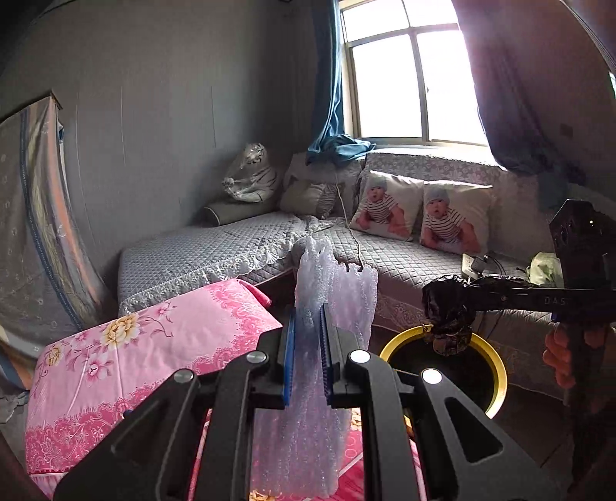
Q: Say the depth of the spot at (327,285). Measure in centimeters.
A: approximately 12.3 centimeters
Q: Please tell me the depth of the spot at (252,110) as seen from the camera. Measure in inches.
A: approximately 75.3 inches
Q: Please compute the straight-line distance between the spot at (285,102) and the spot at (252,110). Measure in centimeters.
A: approximately 43.0 centimeters
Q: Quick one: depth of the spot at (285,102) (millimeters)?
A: approximately 2133 millimeters
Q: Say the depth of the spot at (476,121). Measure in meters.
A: approximately 1.230 meters
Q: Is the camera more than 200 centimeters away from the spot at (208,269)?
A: nope
